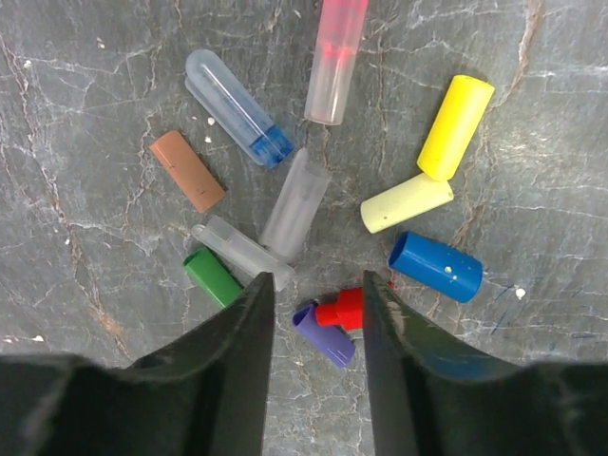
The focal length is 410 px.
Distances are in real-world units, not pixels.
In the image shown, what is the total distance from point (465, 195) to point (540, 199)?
0.079 ft

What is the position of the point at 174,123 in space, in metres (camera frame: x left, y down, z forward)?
(0.047, -0.038, 0.153)

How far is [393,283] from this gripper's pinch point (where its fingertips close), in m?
0.035

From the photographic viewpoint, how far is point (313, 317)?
175 mm

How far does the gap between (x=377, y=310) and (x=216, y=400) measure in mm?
52

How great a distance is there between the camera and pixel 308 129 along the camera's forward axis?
5.59 inches

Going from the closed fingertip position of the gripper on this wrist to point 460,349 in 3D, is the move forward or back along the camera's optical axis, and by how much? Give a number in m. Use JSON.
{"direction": "back", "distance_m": 0.070}

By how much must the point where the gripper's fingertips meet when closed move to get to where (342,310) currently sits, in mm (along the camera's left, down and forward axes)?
(-10, 14, 16)

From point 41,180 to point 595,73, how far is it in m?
0.210

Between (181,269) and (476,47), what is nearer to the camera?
(476,47)

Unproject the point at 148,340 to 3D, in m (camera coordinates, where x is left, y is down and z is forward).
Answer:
(0.082, 0.060, 0.221)

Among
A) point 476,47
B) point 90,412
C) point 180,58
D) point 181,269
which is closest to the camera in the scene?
point 90,412

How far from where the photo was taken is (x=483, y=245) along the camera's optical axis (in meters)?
0.148

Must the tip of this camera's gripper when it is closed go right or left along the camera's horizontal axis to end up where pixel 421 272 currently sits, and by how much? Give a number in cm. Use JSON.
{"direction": "right", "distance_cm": 3.6}

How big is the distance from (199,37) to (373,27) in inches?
2.23

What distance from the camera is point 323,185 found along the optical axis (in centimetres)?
15.1

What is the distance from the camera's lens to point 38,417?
0.033 m

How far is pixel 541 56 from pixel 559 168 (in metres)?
0.036

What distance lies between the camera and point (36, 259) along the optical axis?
209mm

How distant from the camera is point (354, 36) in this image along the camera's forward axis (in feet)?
0.383

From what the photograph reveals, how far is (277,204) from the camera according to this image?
16.0 centimetres

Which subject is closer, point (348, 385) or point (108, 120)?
point (108, 120)

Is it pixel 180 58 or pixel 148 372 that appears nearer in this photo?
pixel 148 372

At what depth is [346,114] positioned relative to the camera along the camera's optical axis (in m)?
0.136

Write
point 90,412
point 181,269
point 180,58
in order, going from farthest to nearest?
point 181,269 → point 180,58 → point 90,412

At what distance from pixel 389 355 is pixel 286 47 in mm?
98

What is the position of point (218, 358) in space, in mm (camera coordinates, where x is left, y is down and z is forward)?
(15, 24, 76)
